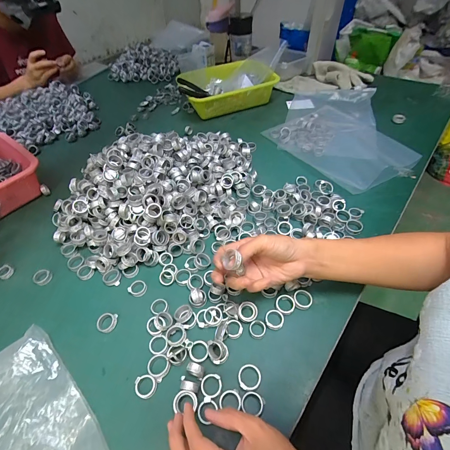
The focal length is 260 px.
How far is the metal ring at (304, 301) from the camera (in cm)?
38.9
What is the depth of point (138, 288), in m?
0.42
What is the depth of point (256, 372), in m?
0.33
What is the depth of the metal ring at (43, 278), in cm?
44.5
